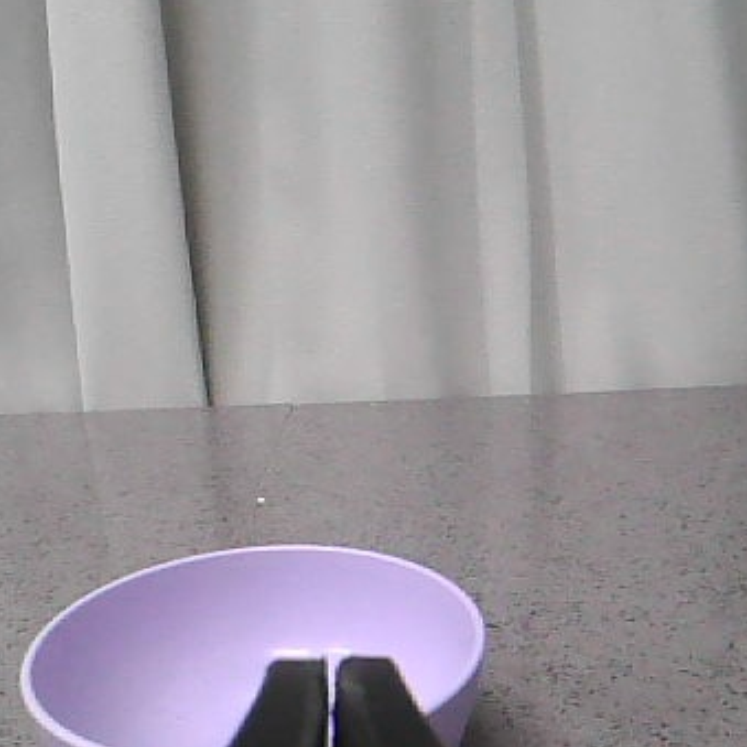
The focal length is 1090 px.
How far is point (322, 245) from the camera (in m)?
0.77
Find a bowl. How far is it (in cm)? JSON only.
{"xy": [183, 653], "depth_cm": 36.4}
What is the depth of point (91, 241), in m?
0.76
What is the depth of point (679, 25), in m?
0.70
